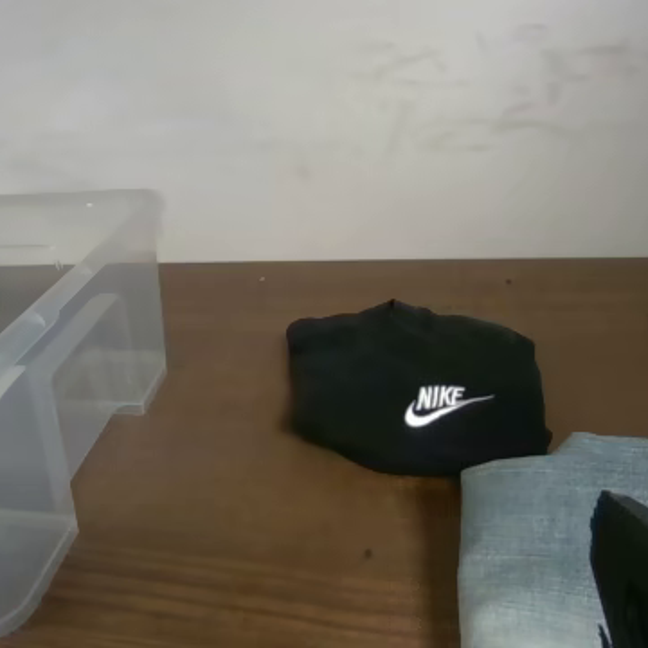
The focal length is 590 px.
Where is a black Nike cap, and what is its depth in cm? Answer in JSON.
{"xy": [418, 389], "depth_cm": 35.6}
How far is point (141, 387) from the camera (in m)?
0.419
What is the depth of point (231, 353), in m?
0.478
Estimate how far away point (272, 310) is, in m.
0.539
